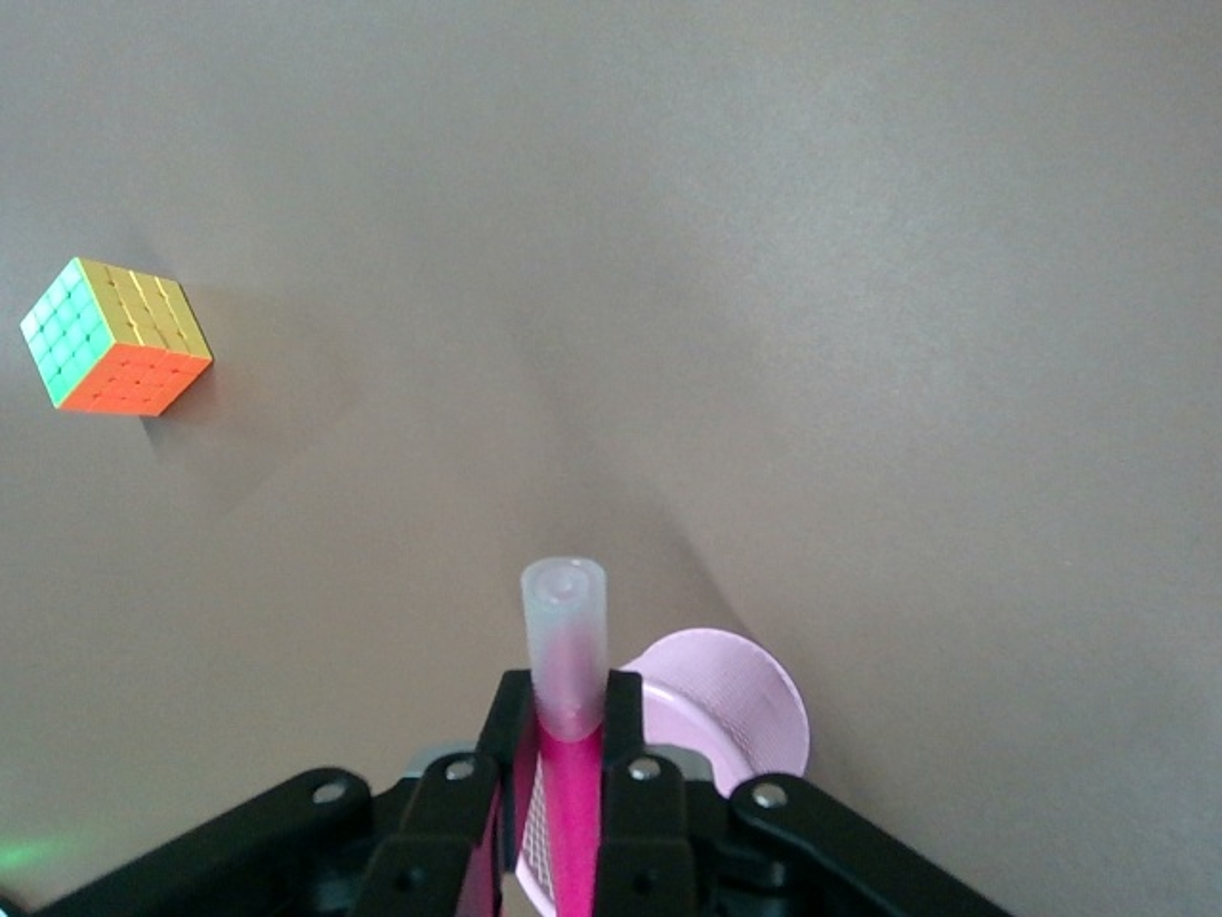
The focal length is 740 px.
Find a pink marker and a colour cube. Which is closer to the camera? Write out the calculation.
Pink marker: at (568, 652), depth ≈ 14.1 cm
Colour cube: at (119, 339), depth ≈ 38.2 cm
Compare the depths: 14.1 < 38.2
Closer to the camera: pink marker
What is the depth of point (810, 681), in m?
0.297
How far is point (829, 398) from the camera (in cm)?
29.4
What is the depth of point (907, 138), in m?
0.283
